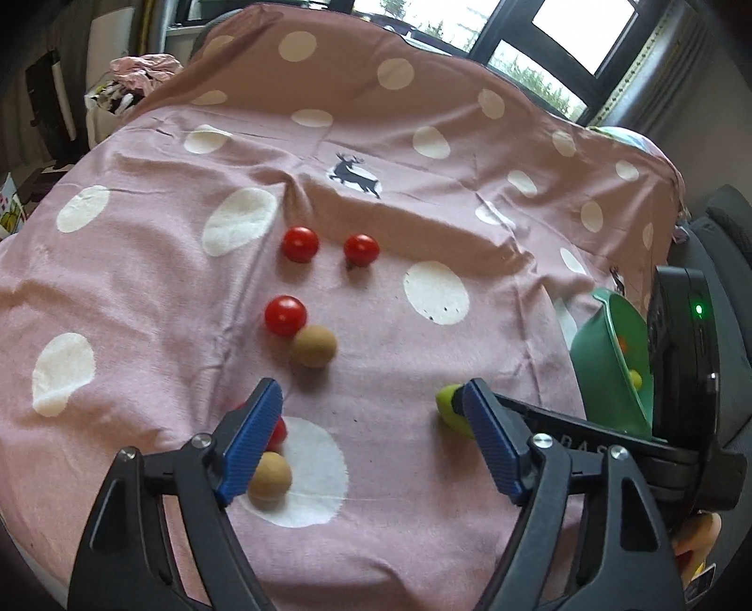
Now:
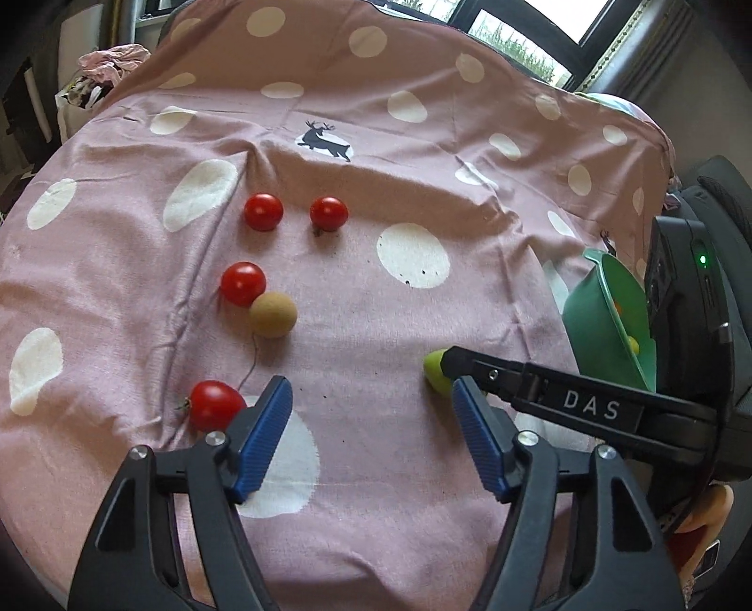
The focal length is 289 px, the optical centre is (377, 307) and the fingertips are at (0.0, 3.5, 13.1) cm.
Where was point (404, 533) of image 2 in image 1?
[422, 544]
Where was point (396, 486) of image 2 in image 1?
[415, 502]
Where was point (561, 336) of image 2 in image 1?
[569, 371]
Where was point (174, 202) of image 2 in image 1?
[213, 226]
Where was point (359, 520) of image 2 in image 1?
[382, 532]
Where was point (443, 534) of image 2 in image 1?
[455, 545]
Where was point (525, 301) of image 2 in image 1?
[537, 338]
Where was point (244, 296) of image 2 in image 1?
[287, 328]
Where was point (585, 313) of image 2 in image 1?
[592, 349]
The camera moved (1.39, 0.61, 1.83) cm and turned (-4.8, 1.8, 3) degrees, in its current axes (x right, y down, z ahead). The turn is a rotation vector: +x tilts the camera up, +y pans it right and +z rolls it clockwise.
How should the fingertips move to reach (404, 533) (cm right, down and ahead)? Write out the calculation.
Same point in image 1: (422, 544)
Lens distortion: too large to triangulate
Estimated depth ≈ 11.6 cm
Right of the camera ≈ 1.4 cm
Down from the camera ≈ 11.8 cm
From the fingertips = (right, down, depth) - fingertips = (1.4, 11.8, 11.6) - (0.0, 3.5, 13.1) = (1.4, 8.3, -1.5) cm
If I closed now, would that point be between the fingertips? no
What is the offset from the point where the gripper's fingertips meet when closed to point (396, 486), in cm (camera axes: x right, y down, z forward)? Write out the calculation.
Same point in image 1: (415, 502)
Lens distortion: too large to triangulate
Estimated depth ≈ 13.8 cm
Right of the camera ≈ 1.1 cm
Down from the camera ≈ 10.0 cm
From the fingertips = (right, down, depth) - fingertips = (1.1, 10.0, 13.8) - (0.0, 3.5, 13.1) = (1.1, 6.5, 0.7) cm
If I closed now, would that point be between the fingertips? no
